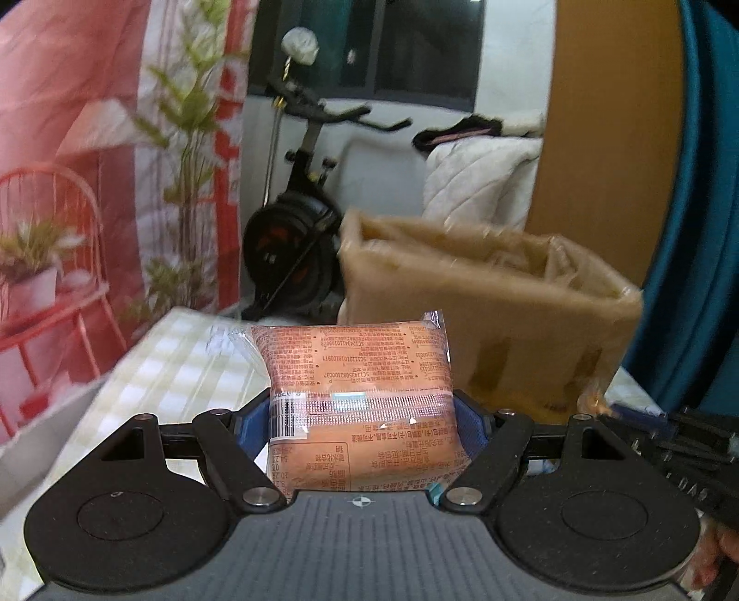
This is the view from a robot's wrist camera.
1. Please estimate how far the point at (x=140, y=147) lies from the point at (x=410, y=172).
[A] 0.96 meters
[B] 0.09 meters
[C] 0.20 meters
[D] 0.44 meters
[A]
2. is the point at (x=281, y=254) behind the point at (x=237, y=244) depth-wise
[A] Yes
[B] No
[A]
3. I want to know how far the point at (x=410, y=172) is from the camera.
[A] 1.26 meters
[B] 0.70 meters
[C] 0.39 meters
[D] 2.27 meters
[A]
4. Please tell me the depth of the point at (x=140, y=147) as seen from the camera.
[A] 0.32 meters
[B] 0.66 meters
[B]
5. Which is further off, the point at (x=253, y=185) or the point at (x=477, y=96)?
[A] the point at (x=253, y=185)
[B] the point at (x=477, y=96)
[A]
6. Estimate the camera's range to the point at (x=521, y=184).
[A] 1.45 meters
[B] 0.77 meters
[B]
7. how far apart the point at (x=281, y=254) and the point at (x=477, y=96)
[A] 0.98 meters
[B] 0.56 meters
[A]
